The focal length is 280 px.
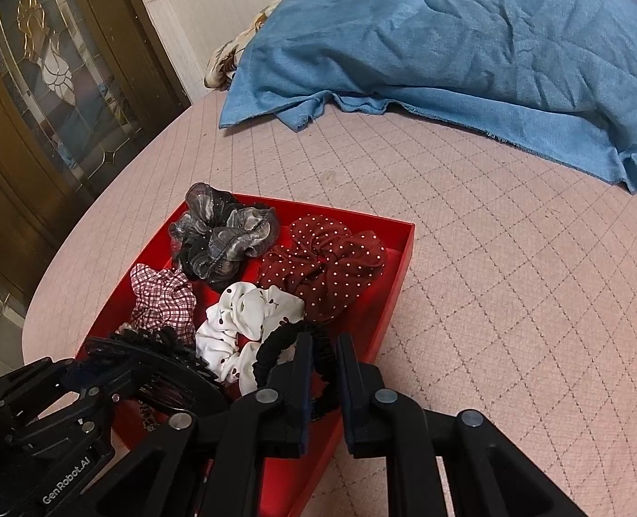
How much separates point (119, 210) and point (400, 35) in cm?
53.3

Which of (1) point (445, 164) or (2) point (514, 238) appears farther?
(1) point (445, 164)

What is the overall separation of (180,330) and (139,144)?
99.5cm

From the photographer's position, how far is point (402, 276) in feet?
0.611

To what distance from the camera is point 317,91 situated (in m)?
0.416

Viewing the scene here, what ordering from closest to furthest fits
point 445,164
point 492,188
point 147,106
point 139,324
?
point 139,324 → point 492,188 → point 445,164 → point 147,106

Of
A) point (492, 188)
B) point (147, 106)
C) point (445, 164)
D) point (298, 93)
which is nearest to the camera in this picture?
point (492, 188)

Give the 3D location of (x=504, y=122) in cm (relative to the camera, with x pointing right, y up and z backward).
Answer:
(25.1, 18.8, -28.7)

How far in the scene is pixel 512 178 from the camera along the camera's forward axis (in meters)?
0.243

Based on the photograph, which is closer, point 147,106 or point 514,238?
point 514,238

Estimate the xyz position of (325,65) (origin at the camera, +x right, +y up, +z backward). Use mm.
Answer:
(11, 314, -377)

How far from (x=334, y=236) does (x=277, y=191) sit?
12.9 centimetres

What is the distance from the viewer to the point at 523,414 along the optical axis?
0.124m

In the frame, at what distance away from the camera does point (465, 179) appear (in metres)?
0.257

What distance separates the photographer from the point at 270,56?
1.345 feet

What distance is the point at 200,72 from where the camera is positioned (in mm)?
892

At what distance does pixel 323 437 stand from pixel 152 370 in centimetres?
10.9

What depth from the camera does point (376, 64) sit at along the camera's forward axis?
1.104ft

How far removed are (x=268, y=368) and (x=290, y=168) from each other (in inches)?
10.07

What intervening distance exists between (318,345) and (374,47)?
40.8cm

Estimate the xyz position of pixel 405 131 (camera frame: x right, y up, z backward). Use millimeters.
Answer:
(116, 170, -335)

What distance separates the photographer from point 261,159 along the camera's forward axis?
0.360m

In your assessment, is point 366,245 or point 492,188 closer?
point 366,245
